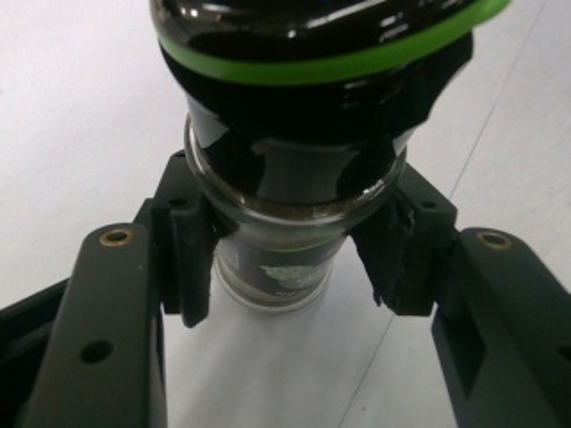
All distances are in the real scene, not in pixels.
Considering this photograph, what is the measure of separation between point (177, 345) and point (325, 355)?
5.0cm

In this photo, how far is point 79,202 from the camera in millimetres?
146

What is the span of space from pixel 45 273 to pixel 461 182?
0.545ft

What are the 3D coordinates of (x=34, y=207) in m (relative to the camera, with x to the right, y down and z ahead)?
(-0.097, -0.002, 0.143)

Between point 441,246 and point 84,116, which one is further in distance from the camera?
point 84,116

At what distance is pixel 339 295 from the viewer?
5.56 inches

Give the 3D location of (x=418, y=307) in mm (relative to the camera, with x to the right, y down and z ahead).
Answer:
(23, 16, 68)

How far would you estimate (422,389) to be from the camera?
131mm

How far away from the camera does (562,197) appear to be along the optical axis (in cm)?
16.7

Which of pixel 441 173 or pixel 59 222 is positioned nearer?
pixel 59 222

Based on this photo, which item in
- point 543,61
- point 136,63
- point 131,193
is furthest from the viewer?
point 543,61

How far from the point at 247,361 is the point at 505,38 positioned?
0.659ft

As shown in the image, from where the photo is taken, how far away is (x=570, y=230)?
160 millimetres

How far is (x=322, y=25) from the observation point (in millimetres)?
35

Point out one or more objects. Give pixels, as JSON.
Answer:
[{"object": "bright green ring", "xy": [336, 61]}, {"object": "small glass jar", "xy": [295, 179]}]

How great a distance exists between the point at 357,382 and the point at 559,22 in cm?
21.3

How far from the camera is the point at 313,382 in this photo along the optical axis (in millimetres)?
128

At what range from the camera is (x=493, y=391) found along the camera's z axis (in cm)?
4.2
